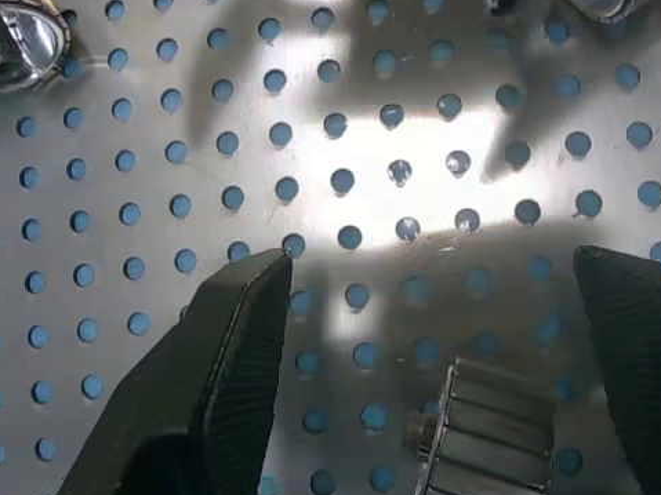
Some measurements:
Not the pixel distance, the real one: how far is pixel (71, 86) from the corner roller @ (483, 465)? I'd say 5.7 inches.
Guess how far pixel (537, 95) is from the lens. 5.1 inches, roughly.
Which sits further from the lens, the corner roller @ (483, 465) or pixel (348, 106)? Pixel (348, 106) is farther.
